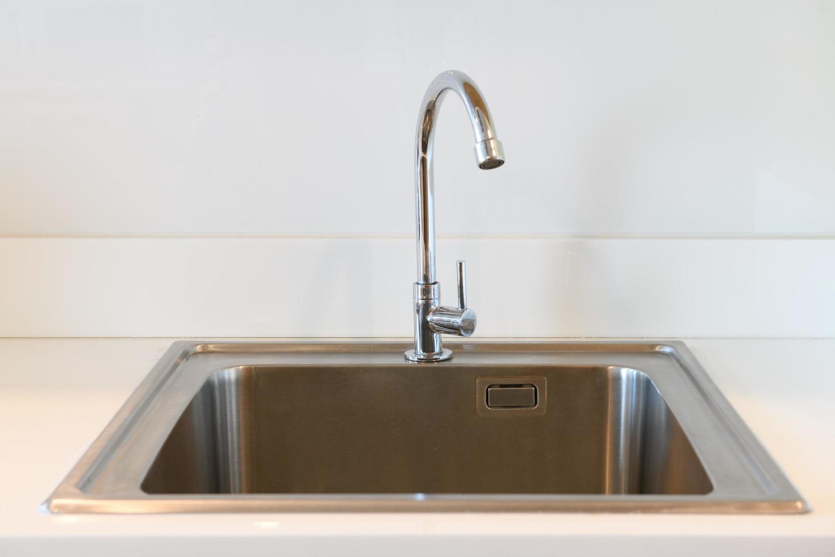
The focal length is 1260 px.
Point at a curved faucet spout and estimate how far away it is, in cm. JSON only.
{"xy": [426, 213], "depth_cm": 130.8}
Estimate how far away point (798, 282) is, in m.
1.413
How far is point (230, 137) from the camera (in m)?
1.421
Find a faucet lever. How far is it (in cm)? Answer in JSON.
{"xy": [462, 284], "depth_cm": 131.6}
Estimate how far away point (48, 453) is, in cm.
111.9
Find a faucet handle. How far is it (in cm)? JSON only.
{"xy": [454, 315], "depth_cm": 129.7}
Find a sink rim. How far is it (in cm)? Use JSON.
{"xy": [441, 503], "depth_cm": 102.0}
